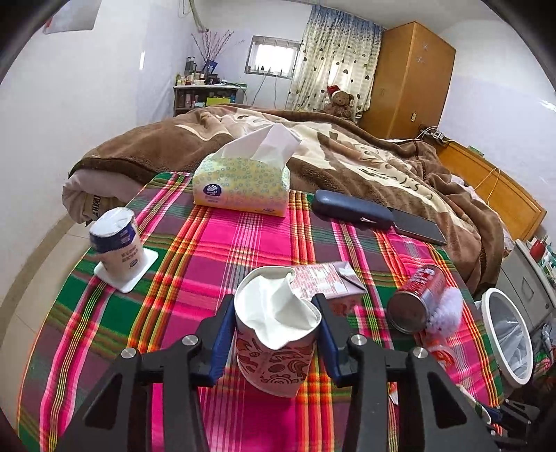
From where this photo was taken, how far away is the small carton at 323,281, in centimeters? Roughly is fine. It's roughly 16 cm from the lens.
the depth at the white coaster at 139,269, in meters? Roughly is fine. Approximately 0.18 m.
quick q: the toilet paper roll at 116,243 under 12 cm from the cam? No
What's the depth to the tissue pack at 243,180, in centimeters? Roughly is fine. It's roughly 27 cm from the lens.
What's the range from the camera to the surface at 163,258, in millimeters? The surface at 163,258 sits about 208 mm away.
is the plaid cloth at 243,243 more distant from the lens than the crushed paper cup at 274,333 Yes
